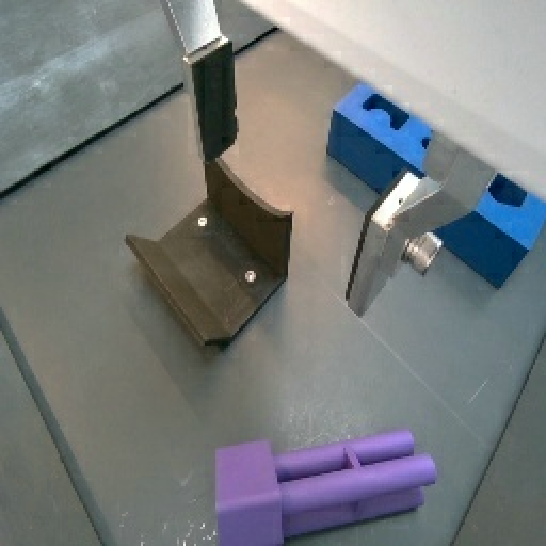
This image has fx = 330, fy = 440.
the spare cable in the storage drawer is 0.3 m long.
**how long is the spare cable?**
the spare cable is 0.3 m long.

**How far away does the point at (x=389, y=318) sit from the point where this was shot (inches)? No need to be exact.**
Seen from the camera, the point at (x=389, y=318) lies at a depth of 13 inches.

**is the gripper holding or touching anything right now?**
it doesn't seem to be gripping anything, though one finger is right by the edge of the dark bracket-like part.

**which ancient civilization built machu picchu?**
the inca

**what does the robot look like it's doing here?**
it looks like it's handling or assembling some plastic parts on a table, but the exact task isn't clear.

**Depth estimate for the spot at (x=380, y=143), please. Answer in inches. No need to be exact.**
The distance from the camera to the spot at (x=380, y=143) comes out to 14 inches.

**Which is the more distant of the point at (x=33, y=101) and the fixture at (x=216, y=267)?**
Seen from the camera, of the point at (x=33, y=101) and the fixture at (x=216, y=267) the further one is the point at (x=33, y=101).

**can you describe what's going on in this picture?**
a gripper with two metal fingers is open above a grey work surface. there's a dark angled part with two screws between the fingers, a blue block with cutouts on the right, and a purple piece with two rods near the bottom.

